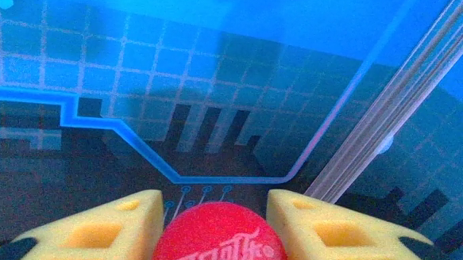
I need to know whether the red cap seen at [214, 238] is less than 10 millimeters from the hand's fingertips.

No

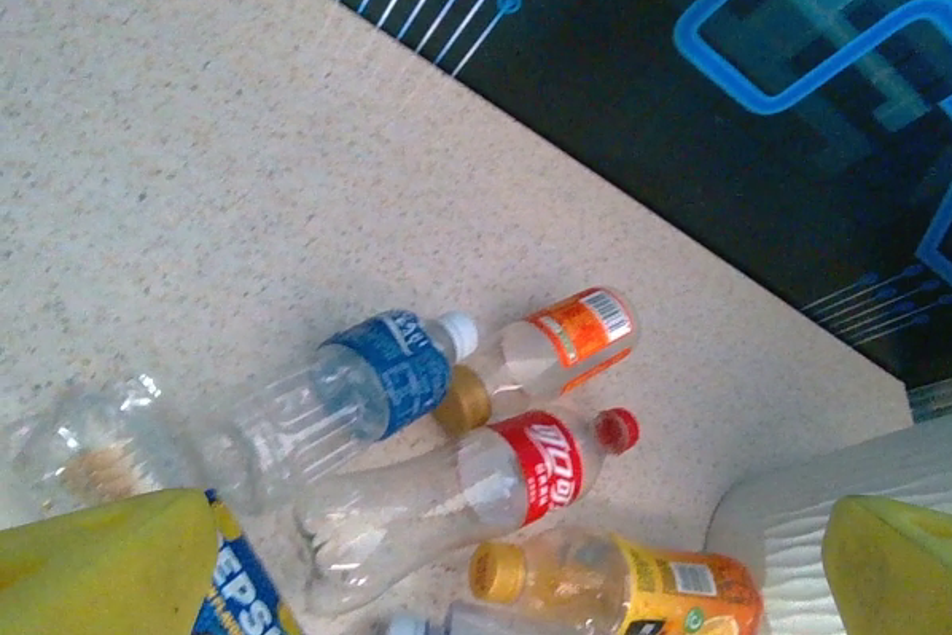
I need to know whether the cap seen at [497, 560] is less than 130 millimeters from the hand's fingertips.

No

